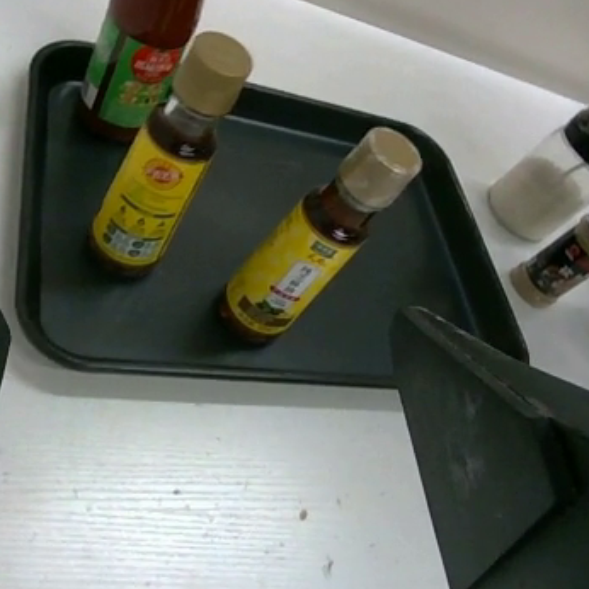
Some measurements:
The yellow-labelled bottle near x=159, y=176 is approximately 3.6 centimeters in width.
